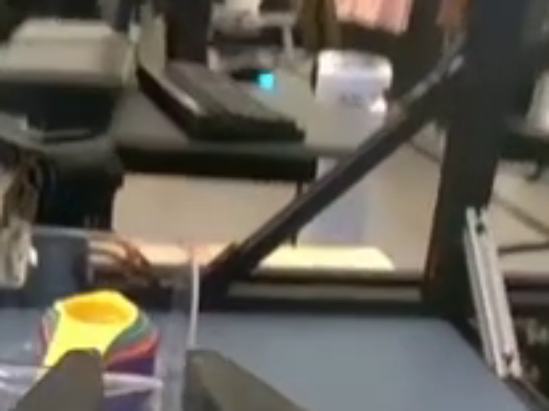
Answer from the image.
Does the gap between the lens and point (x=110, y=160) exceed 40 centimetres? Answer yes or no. Yes.
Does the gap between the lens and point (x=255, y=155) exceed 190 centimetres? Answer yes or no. No.
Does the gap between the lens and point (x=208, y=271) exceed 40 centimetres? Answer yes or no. Yes.
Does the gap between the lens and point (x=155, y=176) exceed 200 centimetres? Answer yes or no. No.
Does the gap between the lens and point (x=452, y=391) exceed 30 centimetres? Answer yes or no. Yes.
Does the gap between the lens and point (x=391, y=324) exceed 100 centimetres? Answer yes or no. No.
